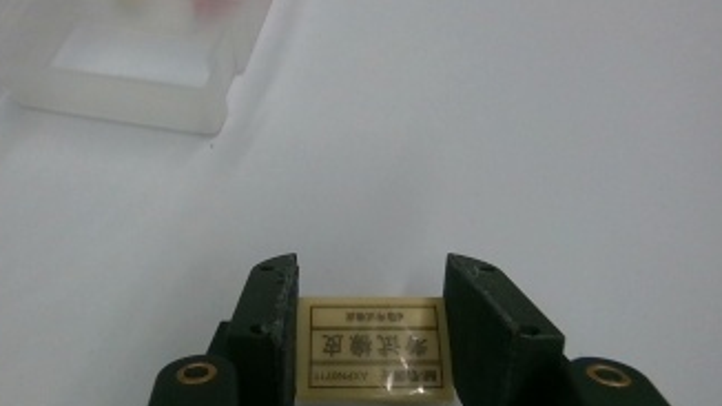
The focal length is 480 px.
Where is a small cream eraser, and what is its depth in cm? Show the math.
Position in the image: (370, 353)
Edges: (375, 298), (375, 400)
Size in pixels = 400 − 298 = 102 px
Actual size ≈ 2.1 cm
Distance from the camera = focal length × actual size ÷ size in pixels = 480 × 2.1 ÷ 102 = 9.9 cm
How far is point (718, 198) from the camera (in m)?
0.14
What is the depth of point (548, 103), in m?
0.16
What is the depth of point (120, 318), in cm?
12.8
